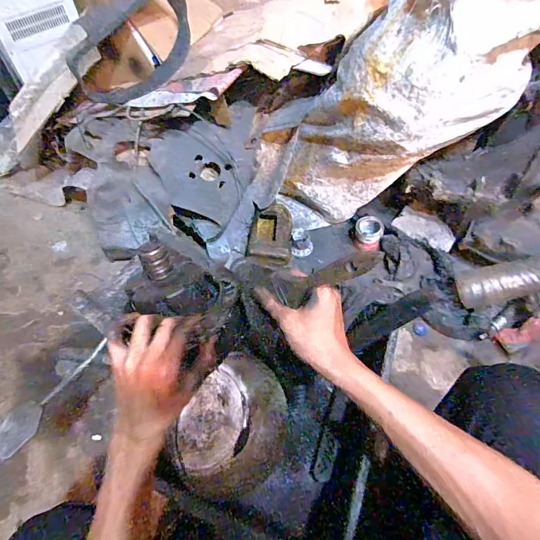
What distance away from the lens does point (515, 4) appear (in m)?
0.574

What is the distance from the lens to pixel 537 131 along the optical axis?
77.1 cm

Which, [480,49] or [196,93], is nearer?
[480,49]

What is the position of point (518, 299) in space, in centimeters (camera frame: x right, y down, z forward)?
(55.3, 6.4, 86.1)

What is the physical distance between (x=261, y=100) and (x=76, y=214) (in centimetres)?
70.1

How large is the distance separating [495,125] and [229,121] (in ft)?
1.965

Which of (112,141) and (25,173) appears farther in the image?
(25,173)

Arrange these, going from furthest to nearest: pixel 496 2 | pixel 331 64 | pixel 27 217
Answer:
pixel 27 217 > pixel 331 64 > pixel 496 2

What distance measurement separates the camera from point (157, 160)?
3.040 feet

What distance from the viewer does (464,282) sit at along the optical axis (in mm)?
911

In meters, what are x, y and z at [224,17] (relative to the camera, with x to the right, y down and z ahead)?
(-0.148, -0.800, 1.148)

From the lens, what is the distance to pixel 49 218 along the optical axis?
1.147m

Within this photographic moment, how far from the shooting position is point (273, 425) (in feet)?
1.961

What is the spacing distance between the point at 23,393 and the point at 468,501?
88.8 cm

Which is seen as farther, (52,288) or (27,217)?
(27,217)

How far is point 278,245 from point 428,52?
1.811 feet

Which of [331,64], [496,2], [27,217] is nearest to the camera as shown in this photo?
[496,2]

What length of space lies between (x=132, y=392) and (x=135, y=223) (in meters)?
0.701

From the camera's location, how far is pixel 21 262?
3.456 feet

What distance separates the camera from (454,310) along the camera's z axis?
0.909 metres

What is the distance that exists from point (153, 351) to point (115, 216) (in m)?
0.727

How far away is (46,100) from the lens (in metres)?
1.036

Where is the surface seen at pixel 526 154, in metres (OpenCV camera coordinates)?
(0.536, -0.243, 0.800)
